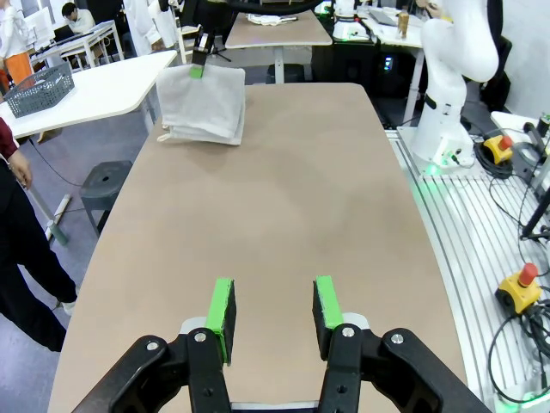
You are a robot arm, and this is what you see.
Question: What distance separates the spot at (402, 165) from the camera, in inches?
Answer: 33

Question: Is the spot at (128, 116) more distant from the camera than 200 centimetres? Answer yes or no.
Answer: Yes.

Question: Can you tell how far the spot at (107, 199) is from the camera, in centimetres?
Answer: 132

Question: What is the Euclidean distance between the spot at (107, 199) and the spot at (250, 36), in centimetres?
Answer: 120

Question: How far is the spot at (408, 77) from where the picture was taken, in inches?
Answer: 99

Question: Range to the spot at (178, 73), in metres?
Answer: 0.58

